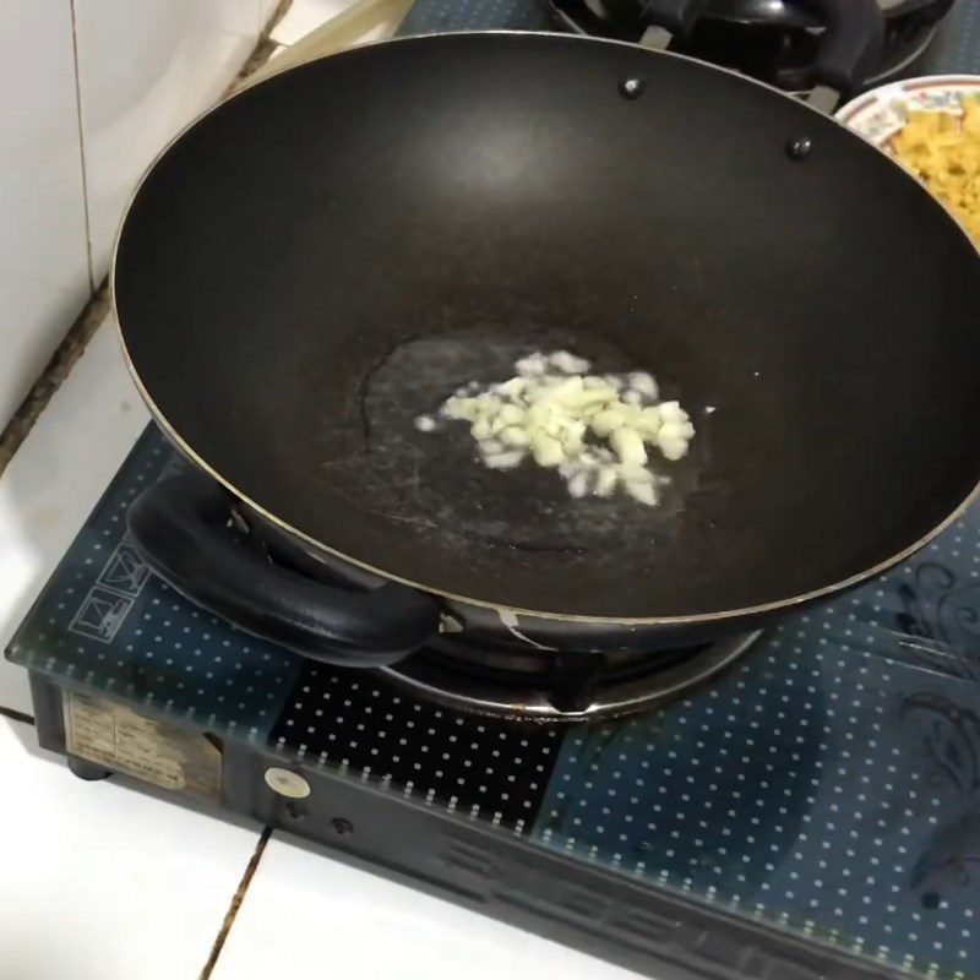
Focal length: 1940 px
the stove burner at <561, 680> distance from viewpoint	704 mm.
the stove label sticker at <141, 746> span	63 mm.
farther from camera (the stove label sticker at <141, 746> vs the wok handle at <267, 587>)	The stove label sticker.
